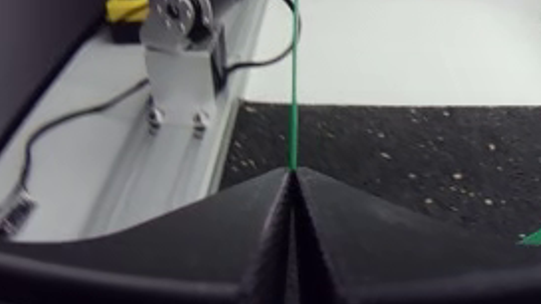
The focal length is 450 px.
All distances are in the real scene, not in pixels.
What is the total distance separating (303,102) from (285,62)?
83 millimetres

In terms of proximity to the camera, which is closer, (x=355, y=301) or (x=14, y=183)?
(x=355, y=301)

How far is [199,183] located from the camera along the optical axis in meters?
0.334

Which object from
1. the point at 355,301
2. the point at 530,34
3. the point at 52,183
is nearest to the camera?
the point at 355,301

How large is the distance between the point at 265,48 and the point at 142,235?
504 millimetres

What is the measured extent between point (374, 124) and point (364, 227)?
1.161ft

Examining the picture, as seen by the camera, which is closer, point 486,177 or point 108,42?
point 486,177

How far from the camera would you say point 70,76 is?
0.506 metres

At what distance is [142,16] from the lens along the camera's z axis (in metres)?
0.548

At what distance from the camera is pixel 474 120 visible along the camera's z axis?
0.401m

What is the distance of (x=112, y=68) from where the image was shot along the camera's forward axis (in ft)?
1.697

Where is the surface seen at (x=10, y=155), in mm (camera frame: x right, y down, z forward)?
(-257, 16, 399)

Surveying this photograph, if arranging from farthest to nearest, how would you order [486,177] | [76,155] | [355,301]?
[76,155] > [486,177] > [355,301]

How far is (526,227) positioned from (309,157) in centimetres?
18.6

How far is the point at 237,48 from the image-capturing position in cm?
47.5

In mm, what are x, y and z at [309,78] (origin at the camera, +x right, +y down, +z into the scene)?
(42, -80, 487)

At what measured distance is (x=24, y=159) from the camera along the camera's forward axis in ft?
1.282

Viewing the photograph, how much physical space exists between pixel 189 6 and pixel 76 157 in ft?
0.622

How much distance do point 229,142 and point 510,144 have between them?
0.833ft

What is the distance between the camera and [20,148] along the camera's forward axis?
40.9cm

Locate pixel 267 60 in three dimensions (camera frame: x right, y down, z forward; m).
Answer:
(-0.004, -0.107, 0.521)

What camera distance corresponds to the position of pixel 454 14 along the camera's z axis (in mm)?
593

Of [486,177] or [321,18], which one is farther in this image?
[321,18]
